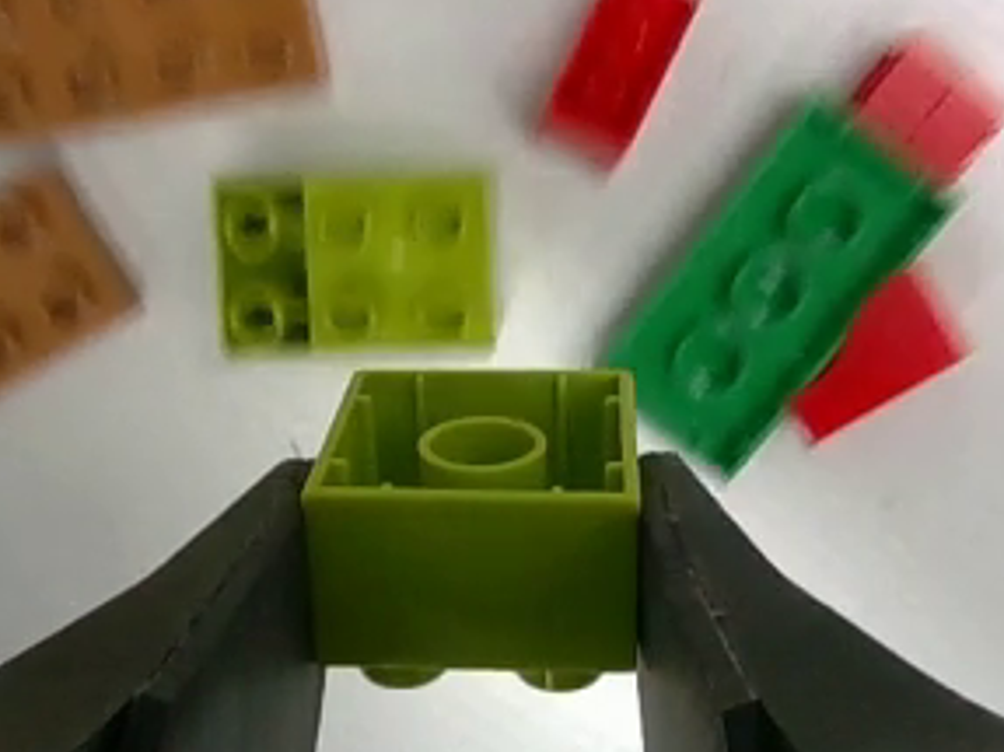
how wide the green brick near (774, 281) is? Give it in inches. Number only.
1.3

What is the length of the green brick near (774, 281) at its widest or tallest, whichever is longer? Give it in inches. Number only.
2.5

What's the distance between the small lime brick near (477, 508) and the green brick near (774, 281)? Give it in inches. Number only.
4.8

